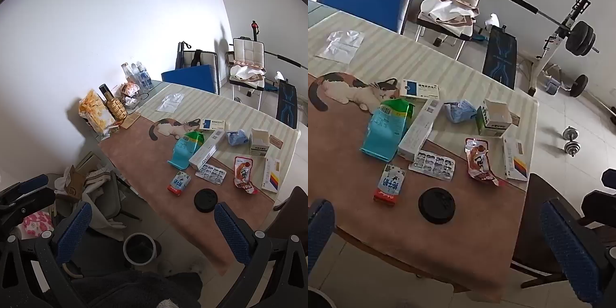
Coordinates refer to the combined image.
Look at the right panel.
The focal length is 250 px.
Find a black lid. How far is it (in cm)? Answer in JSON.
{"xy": [436, 204], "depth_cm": 54.8}
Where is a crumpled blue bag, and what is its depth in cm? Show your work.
Pixel: (459, 111)
Edge pixels: (445, 113), (476, 109)
Size in the image = √((476 − 445)² + (113 − 109)²) = 31 px
Real size ≈ 9.4 cm
Depth = focal length × real size ÷ size in the image = 250 × 9.4 ÷ 31 = 75.8 cm
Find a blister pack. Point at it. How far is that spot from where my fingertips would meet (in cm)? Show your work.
Where the fingertips would meet: pixel (435, 192), depth ≈ 13.1 cm
Blister pack: pixel (433, 166), depth ≈ 61.9 cm
Ahead = object depth − fingertip depth = 61.9 − 13.1 = 48.8 cm
Right of the fingertips ≈ -0.6 cm
Down from the fingertips ≈ 6.2 cm
Total distance = √(ahead² + right² + down²) = √(48.8² + (-0.6)² + 6.2²) = 49.2 cm
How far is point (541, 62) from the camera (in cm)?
225.4
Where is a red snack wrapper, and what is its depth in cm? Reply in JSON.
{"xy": [479, 164], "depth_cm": 65.5}
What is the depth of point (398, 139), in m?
0.61
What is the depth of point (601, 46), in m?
2.11
